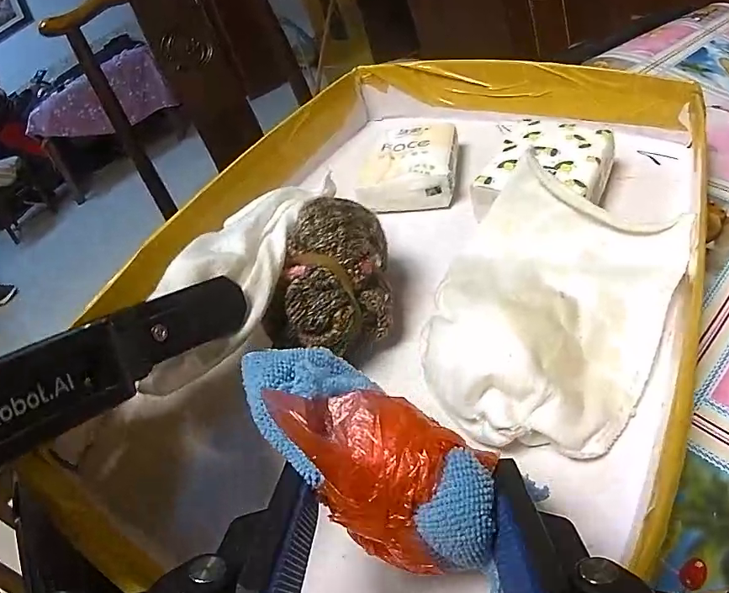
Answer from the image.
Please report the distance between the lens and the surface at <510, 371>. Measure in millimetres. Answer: about 148 millimetres
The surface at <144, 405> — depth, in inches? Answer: about 8.4 inches
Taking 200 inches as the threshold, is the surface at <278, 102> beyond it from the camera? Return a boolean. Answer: false
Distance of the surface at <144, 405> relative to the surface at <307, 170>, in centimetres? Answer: about 17.8 centimetres
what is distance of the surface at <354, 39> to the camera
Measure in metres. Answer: about 2.027 metres
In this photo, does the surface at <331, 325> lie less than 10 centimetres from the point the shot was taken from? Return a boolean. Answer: false
